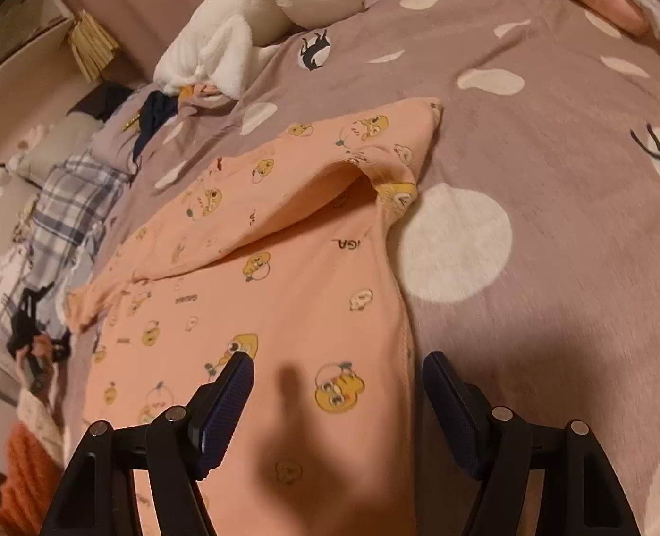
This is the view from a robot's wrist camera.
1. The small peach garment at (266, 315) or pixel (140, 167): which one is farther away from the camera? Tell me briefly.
Pixel (140, 167).
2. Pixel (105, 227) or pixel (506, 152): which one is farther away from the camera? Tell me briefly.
Pixel (105, 227).
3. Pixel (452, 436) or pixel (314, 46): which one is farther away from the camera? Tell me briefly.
Pixel (314, 46).
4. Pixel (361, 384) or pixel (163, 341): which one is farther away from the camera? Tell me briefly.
Pixel (163, 341).
